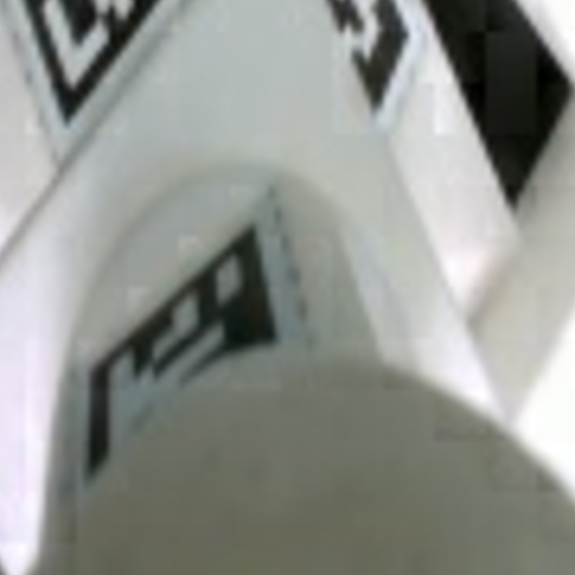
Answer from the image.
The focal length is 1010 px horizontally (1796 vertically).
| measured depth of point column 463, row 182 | 0.174 m |
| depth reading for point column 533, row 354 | 0.169 m |
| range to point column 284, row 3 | 0.114 m |
